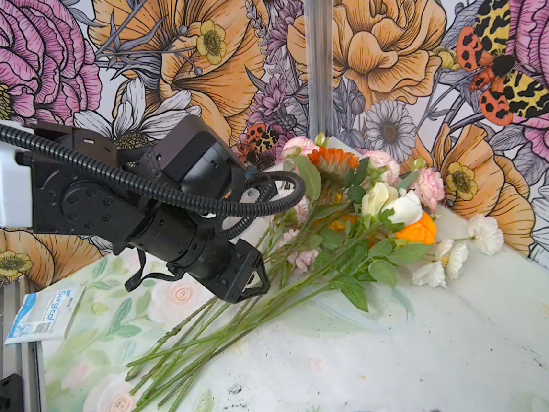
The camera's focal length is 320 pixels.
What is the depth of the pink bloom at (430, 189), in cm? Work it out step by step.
Physical size ≈ 5.6 cm
Edge pixels: (421, 171), (438, 202)
Size in pixels = √((438 - 421)² + (202 - 171)²) = 35 px
Depth = focal length · physical size / size in pixels = 320 · 5.6 / 35 = 51.2 cm
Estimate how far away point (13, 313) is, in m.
0.59
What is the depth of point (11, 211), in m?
0.22
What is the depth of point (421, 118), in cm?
56.8
